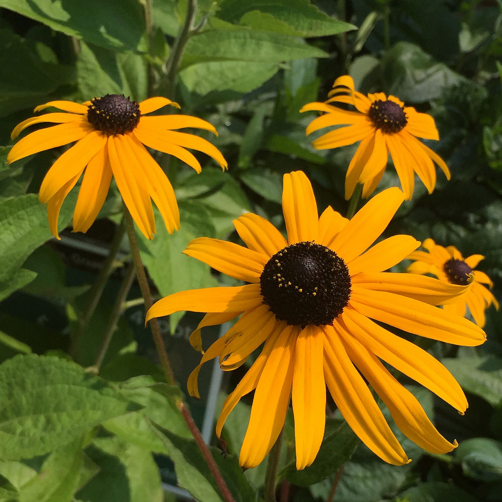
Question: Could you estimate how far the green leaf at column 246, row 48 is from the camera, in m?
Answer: The camera is 0.190 m from the green leaf at column 246, row 48.

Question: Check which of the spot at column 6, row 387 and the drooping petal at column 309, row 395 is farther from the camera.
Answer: Looks like the spot at column 6, row 387.

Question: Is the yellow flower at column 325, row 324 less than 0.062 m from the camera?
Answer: No.

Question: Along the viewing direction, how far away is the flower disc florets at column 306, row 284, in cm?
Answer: Estimated at 13.0 cm.

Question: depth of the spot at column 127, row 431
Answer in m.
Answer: About 0.198 m.

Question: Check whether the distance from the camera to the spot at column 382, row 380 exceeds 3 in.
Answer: Yes.

